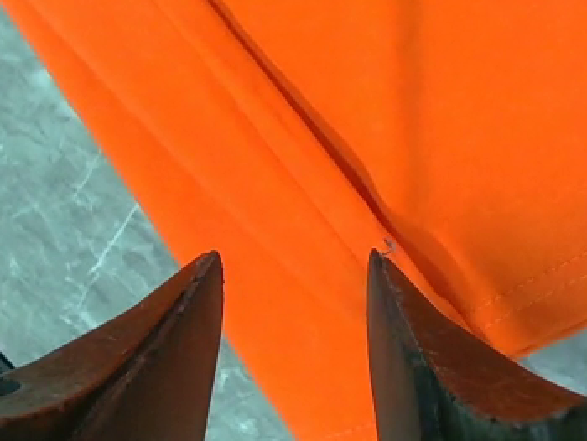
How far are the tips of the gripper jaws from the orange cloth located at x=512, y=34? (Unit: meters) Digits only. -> 0.089
